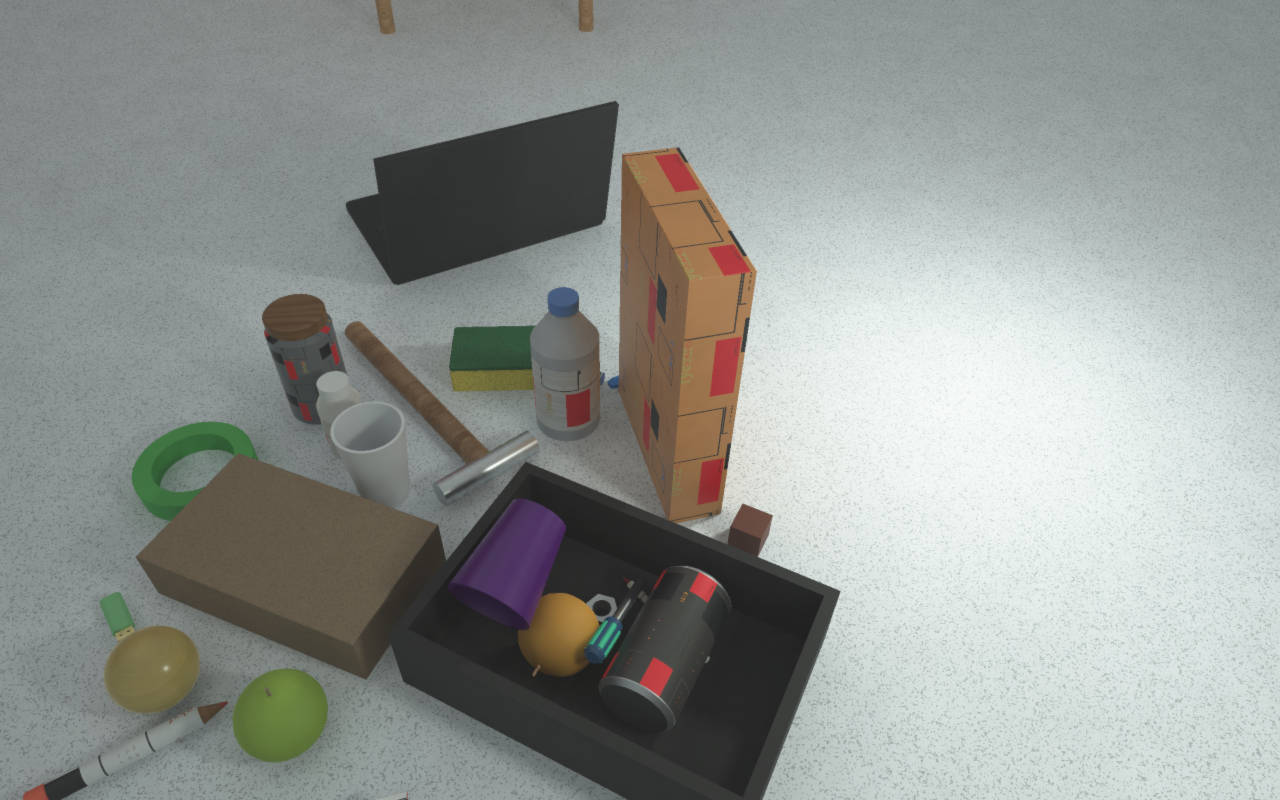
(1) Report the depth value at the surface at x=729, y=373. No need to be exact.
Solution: 719 mm
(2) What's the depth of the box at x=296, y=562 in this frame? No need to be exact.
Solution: 734 mm
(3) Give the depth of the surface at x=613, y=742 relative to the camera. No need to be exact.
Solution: 613 mm
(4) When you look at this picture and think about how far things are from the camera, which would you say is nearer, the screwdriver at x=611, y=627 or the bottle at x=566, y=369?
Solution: the screwdriver
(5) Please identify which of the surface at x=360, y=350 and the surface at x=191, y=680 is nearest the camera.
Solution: the surface at x=191, y=680
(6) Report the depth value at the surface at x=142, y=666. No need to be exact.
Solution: 657 mm
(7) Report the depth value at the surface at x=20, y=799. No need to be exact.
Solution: 646 mm
